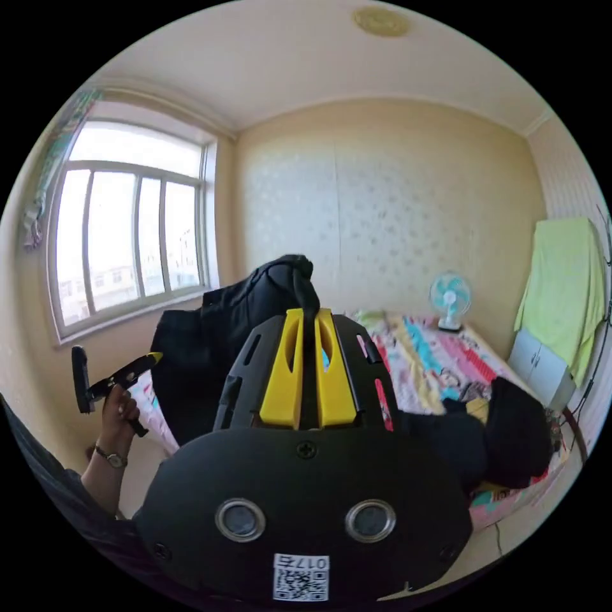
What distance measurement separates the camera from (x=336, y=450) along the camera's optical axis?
0.044m

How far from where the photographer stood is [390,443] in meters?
0.044

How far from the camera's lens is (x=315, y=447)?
0.149ft

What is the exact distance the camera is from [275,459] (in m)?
0.042

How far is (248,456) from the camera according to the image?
0.042 metres

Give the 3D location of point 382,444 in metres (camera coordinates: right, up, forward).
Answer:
(0.024, -0.042, 0.044)

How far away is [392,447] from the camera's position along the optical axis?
0.140 feet

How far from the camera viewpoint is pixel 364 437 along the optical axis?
4.7 centimetres

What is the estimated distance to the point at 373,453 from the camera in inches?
1.66

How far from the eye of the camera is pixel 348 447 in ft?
0.146
